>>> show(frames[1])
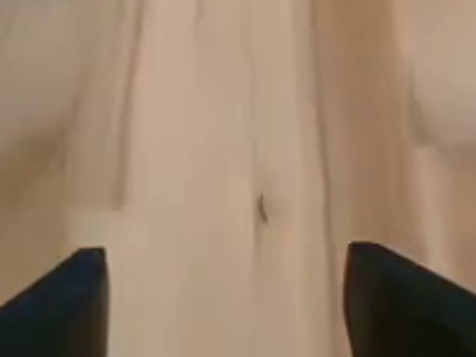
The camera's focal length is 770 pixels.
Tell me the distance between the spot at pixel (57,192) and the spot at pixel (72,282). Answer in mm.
214
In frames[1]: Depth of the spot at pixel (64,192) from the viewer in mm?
297
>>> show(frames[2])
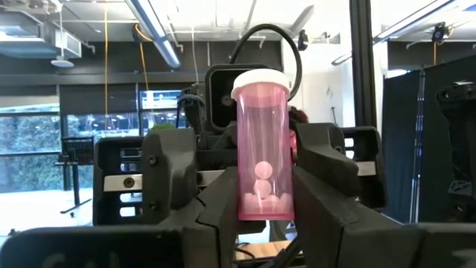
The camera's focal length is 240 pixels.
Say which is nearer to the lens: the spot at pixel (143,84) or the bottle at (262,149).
bottle at (262,149)
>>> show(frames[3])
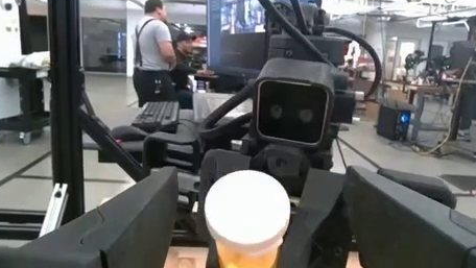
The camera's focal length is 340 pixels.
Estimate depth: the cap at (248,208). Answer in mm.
105
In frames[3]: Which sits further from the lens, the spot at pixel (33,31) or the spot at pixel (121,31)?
spot at pixel (121,31)
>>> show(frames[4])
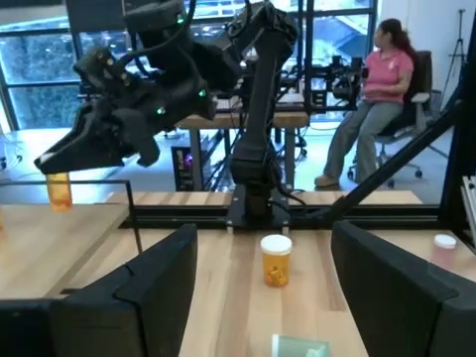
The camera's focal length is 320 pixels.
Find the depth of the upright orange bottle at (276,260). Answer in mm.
463
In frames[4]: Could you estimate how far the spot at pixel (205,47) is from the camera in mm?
386
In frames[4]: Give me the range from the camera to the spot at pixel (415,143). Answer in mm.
559
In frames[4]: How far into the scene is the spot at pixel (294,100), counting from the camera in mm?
2119
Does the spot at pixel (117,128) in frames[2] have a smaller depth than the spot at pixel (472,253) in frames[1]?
No.
